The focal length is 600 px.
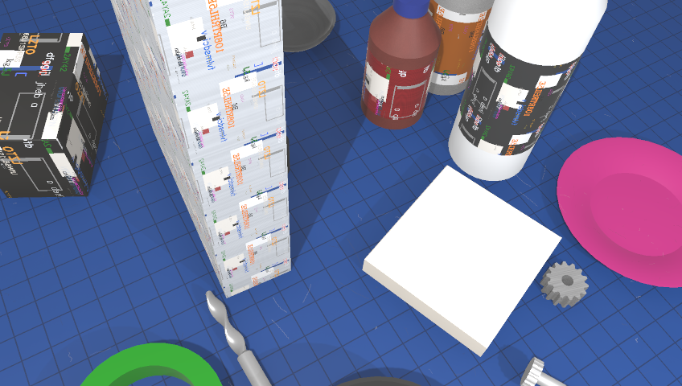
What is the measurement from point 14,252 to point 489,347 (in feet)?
1.30

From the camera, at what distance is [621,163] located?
575mm

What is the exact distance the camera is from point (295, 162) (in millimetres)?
565

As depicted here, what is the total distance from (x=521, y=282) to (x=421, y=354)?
10.0cm

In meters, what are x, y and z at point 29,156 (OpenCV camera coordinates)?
(-0.248, -0.029, 0.480)

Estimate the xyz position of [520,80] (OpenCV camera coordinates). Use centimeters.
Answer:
(13.6, -8.5, 45.7)

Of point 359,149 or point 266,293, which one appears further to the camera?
point 359,149

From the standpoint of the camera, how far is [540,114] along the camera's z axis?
0.49 meters

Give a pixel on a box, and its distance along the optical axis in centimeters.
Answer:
(49, 114), 47.8 centimeters

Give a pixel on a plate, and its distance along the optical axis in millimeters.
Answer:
[626, 207], 553 millimeters

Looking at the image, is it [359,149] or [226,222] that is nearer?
[226,222]

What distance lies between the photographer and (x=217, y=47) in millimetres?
275

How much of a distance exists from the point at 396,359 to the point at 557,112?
0.31 metres

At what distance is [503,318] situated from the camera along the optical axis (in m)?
0.47

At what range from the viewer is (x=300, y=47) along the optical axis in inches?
24.18

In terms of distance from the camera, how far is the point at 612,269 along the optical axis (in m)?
0.51

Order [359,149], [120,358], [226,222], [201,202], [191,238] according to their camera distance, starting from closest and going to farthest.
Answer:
[201,202], [226,222], [120,358], [191,238], [359,149]

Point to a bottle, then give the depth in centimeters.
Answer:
(400, 64), 52.0 centimeters

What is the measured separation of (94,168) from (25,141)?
0.291ft

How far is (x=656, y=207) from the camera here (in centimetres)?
55.5
